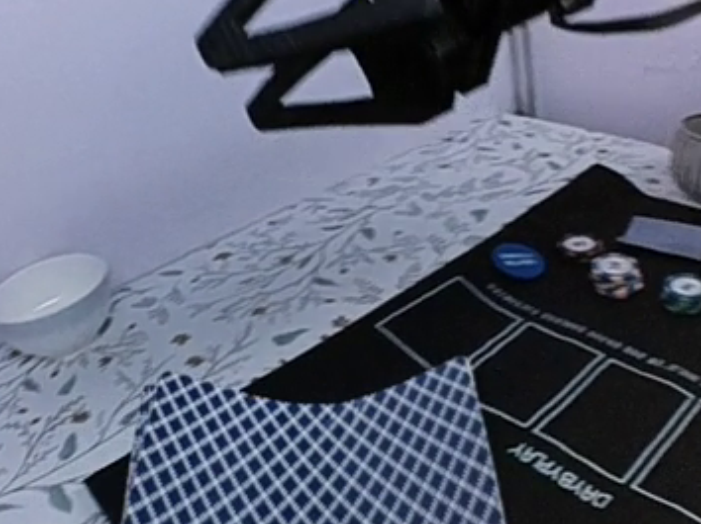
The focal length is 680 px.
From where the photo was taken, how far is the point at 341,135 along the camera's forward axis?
80.6cm

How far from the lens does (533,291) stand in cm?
55.5

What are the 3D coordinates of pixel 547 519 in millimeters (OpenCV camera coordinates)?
(114, 148, 359)

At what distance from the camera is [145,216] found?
67.6 centimetres

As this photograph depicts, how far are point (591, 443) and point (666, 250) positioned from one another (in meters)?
0.249

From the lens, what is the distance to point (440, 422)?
112 mm

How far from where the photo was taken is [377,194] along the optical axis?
2.557ft

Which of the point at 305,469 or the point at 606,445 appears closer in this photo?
the point at 305,469

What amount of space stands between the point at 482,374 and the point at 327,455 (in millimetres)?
382

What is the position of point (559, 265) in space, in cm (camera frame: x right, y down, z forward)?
(18.5, 0.4, 58.0)

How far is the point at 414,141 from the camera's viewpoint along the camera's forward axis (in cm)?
88.9

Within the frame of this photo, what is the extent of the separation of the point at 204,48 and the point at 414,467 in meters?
0.160

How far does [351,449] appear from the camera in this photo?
0.111 metres

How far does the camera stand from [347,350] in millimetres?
505

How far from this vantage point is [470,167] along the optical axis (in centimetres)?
80.9

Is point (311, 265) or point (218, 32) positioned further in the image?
point (311, 265)

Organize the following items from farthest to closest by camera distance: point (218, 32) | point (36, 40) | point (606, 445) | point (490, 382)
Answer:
point (36, 40), point (490, 382), point (606, 445), point (218, 32)

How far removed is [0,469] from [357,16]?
439 mm

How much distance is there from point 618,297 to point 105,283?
1.442 feet

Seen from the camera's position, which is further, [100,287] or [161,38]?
[161,38]

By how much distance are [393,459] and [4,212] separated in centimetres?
58.1

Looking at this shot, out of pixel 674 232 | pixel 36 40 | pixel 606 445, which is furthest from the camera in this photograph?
pixel 674 232

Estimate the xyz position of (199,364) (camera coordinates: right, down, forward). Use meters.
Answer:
(-0.124, 0.085, 0.541)
